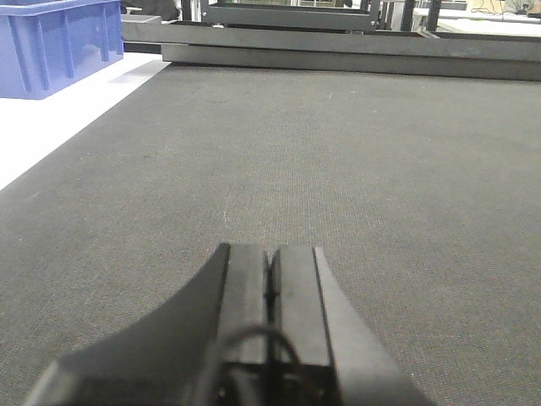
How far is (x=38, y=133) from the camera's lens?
2.060 feet

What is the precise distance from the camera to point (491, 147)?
1.925ft

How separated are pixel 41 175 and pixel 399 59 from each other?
827 millimetres

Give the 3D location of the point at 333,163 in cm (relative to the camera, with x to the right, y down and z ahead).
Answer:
(9.0, -2.5, 51.7)

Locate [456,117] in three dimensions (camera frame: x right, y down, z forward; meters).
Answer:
(0.327, -0.111, 0.706)

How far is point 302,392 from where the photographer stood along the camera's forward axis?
6.1cm

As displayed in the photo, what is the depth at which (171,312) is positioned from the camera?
8.1 cm

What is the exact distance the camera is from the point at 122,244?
35.1 centimetres

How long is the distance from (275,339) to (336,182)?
1.326 ft

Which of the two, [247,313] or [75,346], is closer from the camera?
[247,313]

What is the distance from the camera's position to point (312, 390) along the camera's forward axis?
63mm

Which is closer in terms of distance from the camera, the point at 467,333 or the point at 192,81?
the point at 467,333

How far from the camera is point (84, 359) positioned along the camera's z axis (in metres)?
0.063

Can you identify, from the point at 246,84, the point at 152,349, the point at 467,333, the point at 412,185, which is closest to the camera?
the point at 152,349

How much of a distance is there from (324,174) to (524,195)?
0.706ft

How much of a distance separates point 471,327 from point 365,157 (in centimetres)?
28.9

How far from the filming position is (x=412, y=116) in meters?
0.701

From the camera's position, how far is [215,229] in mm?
374

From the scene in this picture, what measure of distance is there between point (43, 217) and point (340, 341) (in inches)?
14.77

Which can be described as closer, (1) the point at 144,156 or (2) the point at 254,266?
(2) the point at 254,266

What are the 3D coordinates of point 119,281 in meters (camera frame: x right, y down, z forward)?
(-0.103, 0.071, 0.307)

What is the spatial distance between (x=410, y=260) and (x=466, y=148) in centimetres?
30.7

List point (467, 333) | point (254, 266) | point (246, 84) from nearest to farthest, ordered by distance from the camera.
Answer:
point (254, 266)
point (467, 333)
point (246, 84)
